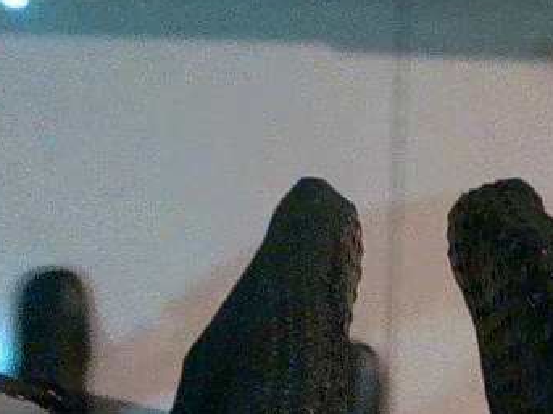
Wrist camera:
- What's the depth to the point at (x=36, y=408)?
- About 0.553 m.
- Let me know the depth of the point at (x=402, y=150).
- About 0.623 m.
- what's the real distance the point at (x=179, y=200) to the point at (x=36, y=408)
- About 0.221 m.
